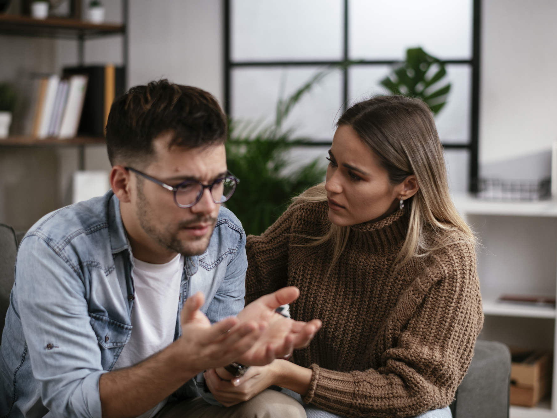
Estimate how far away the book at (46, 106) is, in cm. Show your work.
Edge pixels: (52, 74), (38, 138)
True size ≈ 30.6 cm
Apparent size = √((52 - 38)² + (138 - 74)²) = 66 px
Focal length ≈ 620 px
Distance = focal length × true size / apparent size = 620 × 30.6 / 66 = 287.5 cm
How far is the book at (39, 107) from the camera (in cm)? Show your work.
Edge pixels: (43, 77), (36, 137)
True size ≈ 28.5 cm
Apparent size = √((43 - 36)² + (137 - 77)²) = 60 px
Distance = focal length × true size / apparent size = 620 × 28.5 / 60 = 294.5 cm
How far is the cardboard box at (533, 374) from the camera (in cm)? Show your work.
Edge pixels: (531, 349), (531, 406)
True size ≈ 24.8 cm
Apparent size = 406 - 349 = 57 px
Distance = focal length × true size / apparent size = 620 × 24.8 / 57 = 269.8 cm
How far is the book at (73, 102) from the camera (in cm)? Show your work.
Edge pixels: (79, 74), (67, 138)
True size ≈ 30.9 cm
Apparent size = √((79 - 67)² + (138 - 74)²) = 65 px
Distance = focal length × true size / apparent size = 620 × 30.9 / 65 = 294.7 cm
